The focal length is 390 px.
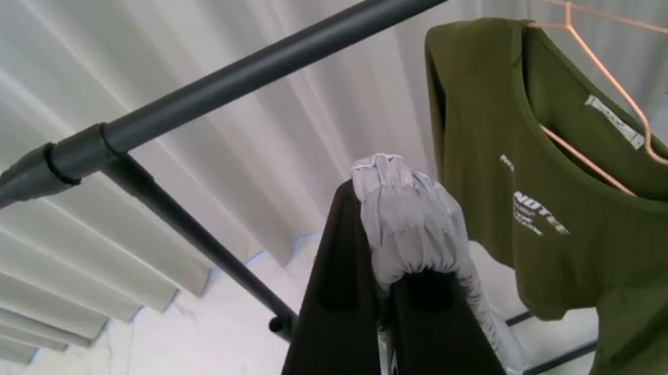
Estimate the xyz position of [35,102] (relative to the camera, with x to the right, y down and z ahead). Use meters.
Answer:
(-0.688, -0.196, 0.898)

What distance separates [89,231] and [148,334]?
0.570m

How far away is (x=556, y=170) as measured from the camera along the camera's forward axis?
0.426 m

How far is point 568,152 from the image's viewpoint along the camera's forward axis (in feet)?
1.363

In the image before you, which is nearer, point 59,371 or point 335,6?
point 335,6

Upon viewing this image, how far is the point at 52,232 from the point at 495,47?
4.274ft

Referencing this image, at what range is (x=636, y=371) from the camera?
52.0cm

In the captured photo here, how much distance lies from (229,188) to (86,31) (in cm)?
56.4

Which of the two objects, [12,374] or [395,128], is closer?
[395,128]

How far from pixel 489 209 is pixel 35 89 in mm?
983

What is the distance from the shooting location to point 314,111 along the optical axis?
1084mm

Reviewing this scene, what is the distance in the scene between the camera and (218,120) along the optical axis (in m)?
1.100

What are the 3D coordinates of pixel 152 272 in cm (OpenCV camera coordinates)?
(-67.8, 31.8, 144.4)

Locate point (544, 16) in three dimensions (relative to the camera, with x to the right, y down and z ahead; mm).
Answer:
(547, -445, 1016)

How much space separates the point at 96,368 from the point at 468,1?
183.0 cm

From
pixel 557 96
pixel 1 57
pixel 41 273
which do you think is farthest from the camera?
pixel 41 273

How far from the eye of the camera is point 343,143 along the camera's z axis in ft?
3.788

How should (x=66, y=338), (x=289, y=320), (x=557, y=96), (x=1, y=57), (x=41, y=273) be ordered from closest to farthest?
(x=557, y=96) → (x=289, y=320) → (x=1, y=57) → (x=41, y=273) → (x=66, y=338)

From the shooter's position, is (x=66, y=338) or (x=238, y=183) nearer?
(x=238, y=183)

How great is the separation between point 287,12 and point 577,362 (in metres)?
1.180

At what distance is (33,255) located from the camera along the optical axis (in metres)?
1.205

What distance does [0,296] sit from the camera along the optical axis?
1282mm

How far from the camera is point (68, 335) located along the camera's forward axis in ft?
5.014
